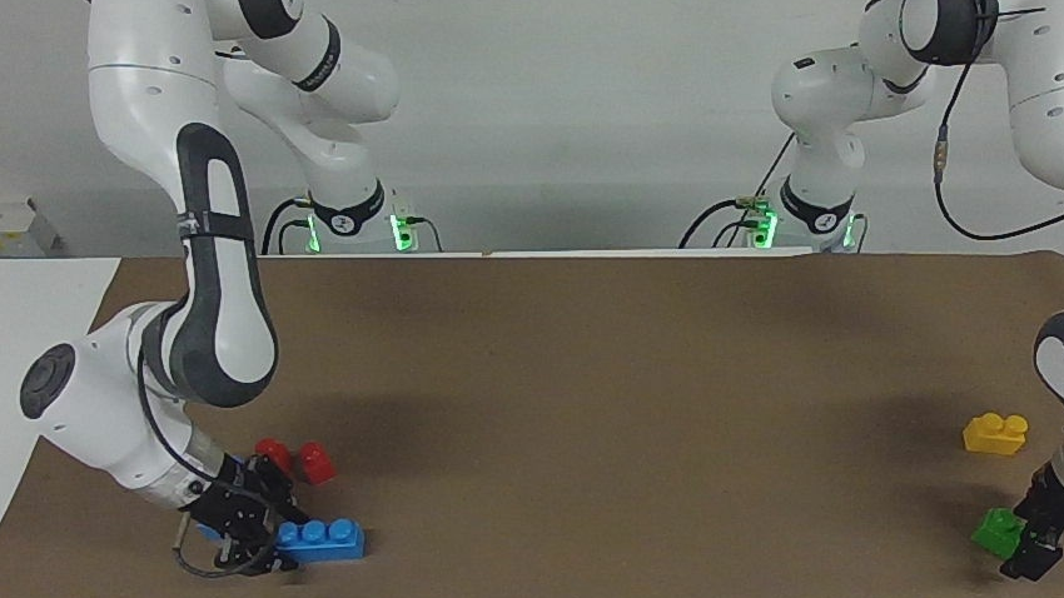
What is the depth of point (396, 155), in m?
1.816
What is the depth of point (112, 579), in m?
0.915
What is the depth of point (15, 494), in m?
0.975
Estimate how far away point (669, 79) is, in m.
1.682
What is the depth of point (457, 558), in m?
0.941
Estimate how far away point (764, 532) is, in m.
0.967
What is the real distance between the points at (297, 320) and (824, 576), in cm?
83.3
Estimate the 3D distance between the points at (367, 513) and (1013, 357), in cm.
94.2
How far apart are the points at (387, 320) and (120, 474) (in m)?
0.496
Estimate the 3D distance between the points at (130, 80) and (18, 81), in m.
1.281
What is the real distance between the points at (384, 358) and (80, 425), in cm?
48.0
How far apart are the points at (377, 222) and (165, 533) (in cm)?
61.6
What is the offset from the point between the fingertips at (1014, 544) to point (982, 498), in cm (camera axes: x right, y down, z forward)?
-1.6, -5.2, 4.7
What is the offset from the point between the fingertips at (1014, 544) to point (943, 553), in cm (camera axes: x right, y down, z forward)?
-8.9, 1.1, -0.2
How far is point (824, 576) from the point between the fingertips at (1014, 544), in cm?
24.2
